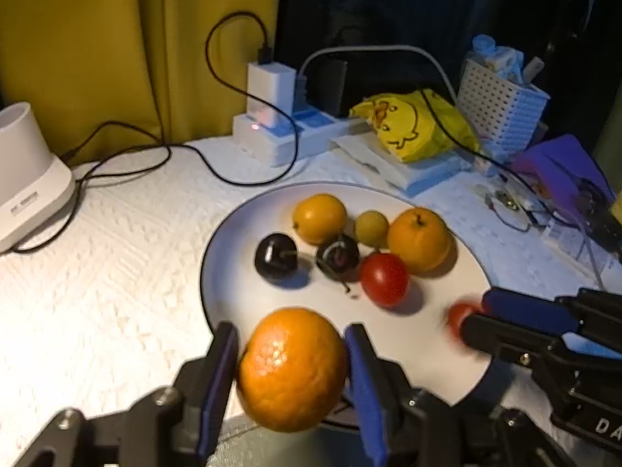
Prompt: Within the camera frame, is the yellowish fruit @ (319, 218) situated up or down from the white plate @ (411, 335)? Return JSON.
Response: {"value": "up"}

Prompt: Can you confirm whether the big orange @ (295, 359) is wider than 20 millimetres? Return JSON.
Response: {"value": true}

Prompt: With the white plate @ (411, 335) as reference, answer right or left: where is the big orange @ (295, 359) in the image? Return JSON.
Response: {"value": "left"}

